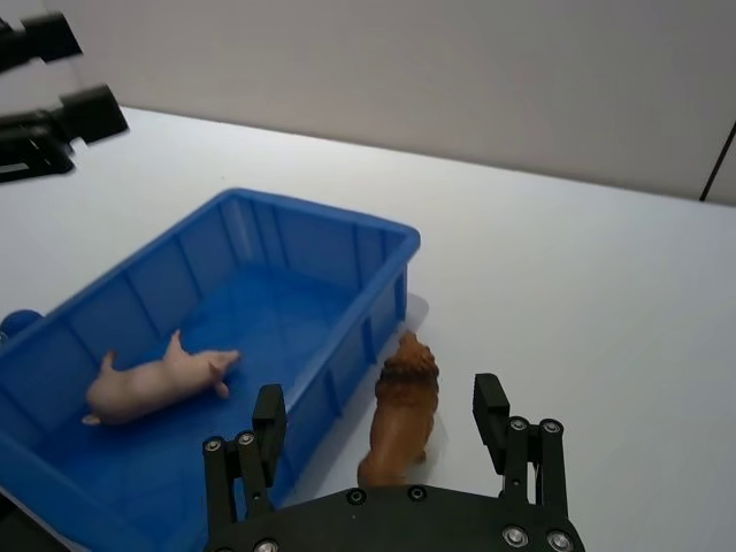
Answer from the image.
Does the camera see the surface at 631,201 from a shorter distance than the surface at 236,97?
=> Yes.
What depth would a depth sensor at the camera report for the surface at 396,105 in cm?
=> 53.6 centimeters.
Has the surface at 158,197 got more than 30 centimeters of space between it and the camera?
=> Yes.
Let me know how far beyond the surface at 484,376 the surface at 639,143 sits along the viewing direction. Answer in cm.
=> 26.4 centimeters.
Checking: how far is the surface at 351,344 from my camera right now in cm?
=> 26.9 centimeters.
